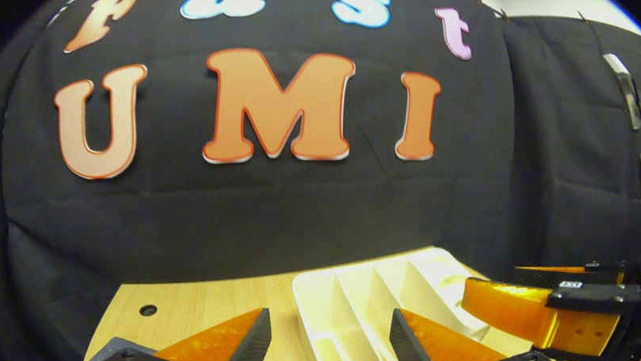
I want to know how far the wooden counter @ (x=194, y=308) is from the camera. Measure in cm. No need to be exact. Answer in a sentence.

The estimated depth of the wooden counter @ (x=194, y=308) from the camera is 55 centimeters.

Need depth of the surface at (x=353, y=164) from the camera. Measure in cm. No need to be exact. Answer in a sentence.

Looking through the camera, the surface at (x=353, y=164) is about 73 centimeters away.

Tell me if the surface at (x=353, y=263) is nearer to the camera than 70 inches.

yes

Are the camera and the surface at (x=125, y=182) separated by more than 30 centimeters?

yes

